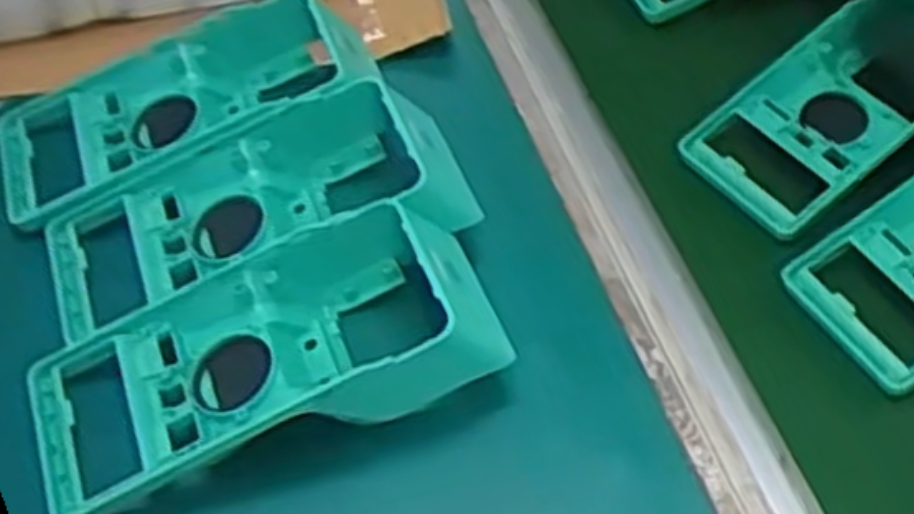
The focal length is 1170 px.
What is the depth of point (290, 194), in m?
0.520
